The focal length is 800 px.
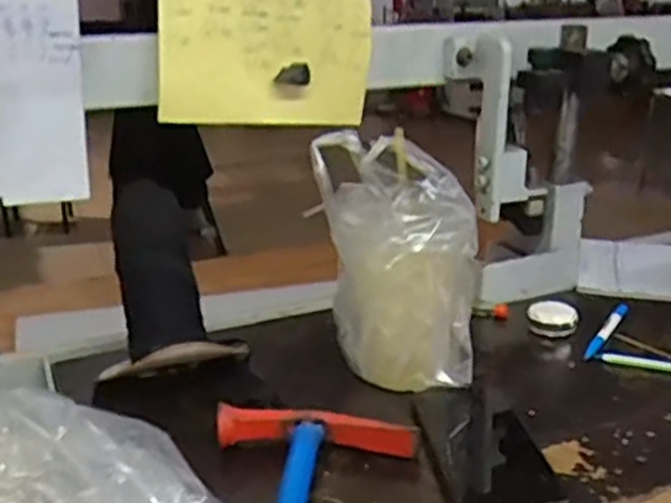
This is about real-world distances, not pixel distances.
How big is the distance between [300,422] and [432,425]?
0.149 metres

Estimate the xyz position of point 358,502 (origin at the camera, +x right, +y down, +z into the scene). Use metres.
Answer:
(0.016, 0.169, 0.535)

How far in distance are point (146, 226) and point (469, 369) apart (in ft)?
1.028

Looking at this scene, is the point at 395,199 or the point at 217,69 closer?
the point at 395,199

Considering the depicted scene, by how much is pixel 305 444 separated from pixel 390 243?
167mm

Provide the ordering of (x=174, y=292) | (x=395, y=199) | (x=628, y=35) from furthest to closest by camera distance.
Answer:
(x=628, y=35) → (x=174, y=292) → (x=395, y=199)

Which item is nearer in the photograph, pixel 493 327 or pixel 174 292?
pixel 174 292

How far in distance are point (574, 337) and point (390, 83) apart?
0.339 m

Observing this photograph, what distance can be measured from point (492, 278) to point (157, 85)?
398mm

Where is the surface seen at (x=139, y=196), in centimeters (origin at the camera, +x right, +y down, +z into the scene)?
(-17.7, -5.0, 72.9)

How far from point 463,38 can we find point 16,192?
0.448 metres

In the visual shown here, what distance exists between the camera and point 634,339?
29.77 inches

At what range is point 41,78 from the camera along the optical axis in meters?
0.674

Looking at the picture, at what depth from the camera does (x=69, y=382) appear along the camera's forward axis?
753 millimetres

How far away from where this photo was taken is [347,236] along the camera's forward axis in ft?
2.147

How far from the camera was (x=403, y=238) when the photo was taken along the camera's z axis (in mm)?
615

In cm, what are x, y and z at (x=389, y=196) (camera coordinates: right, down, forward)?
(4.3, -4.4, 63.6)

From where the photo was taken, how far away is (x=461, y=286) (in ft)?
2.143

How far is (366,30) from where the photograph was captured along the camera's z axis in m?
0.789

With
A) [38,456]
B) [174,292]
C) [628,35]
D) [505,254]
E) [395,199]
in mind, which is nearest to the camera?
[38,456]

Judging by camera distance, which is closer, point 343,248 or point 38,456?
point 38,456

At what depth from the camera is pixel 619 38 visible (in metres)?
0.803

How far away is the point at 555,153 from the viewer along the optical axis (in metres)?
0.860
